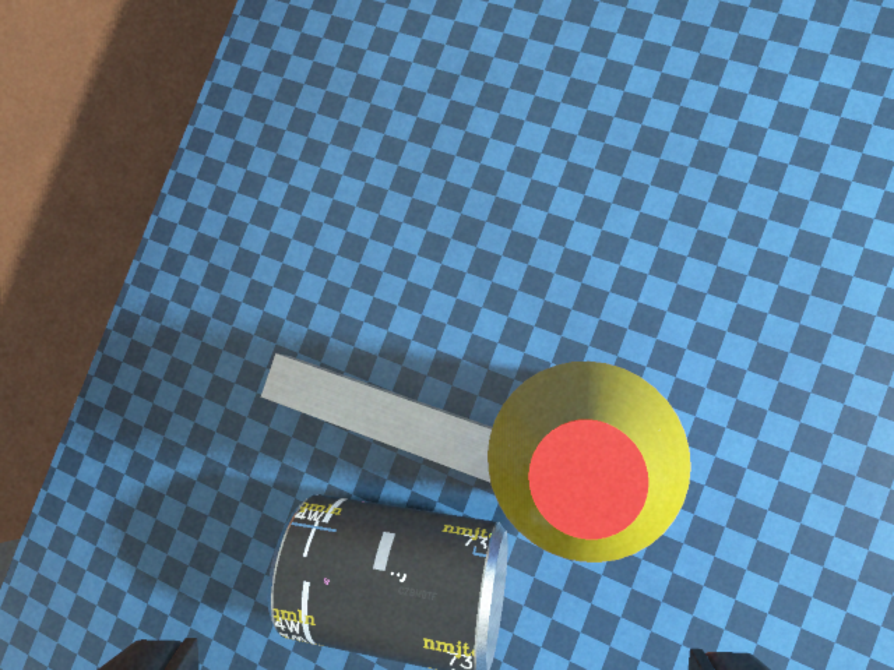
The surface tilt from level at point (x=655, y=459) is 62°.
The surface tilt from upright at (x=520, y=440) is 28°.
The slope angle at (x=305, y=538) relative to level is 35°.
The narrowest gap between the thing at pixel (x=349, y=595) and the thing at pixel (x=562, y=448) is 0.026 m.
